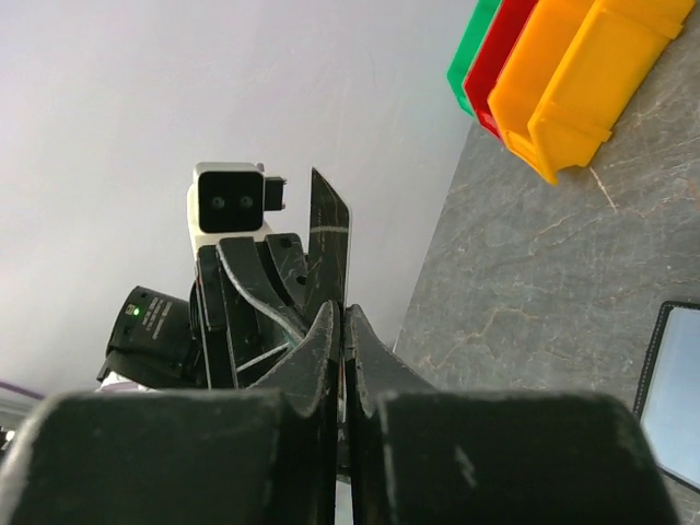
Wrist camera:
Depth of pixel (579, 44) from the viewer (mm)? About 343 mm.
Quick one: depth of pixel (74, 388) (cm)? About 78.1 cm.
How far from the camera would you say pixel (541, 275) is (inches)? About 16.7 in.
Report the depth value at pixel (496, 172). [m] About 0.590 m.
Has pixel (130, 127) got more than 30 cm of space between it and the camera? Yes.
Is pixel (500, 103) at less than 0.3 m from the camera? No.
